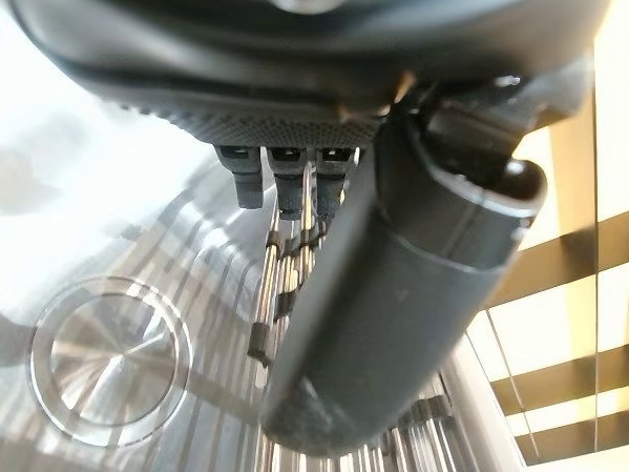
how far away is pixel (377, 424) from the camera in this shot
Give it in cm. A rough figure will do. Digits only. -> 7
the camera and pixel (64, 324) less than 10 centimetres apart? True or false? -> False
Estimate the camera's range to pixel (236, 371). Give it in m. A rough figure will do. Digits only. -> 0.36
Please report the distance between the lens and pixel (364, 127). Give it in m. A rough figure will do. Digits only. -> 0.06
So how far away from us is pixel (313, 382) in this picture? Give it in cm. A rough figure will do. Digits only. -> 6
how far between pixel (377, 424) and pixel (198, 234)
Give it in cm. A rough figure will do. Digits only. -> 39
